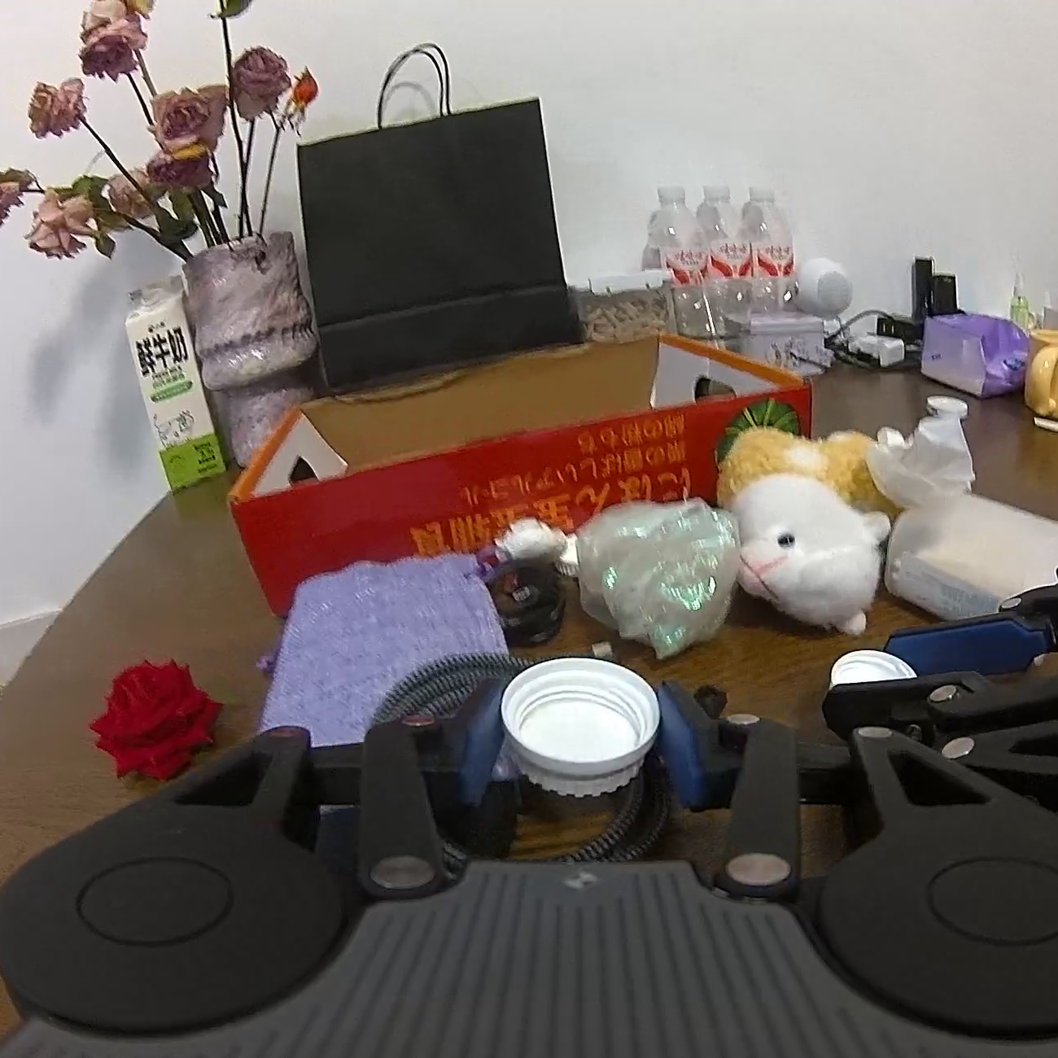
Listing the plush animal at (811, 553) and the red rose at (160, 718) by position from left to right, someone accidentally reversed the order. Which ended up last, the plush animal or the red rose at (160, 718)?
the red rose
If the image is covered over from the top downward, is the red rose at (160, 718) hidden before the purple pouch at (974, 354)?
no
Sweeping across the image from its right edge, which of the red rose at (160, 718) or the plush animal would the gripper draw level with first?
the plush animal
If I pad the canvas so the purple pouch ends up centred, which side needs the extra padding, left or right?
right
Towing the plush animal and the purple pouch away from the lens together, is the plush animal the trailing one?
yes
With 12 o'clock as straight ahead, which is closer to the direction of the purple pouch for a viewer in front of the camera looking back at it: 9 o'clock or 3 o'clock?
9 o'clock
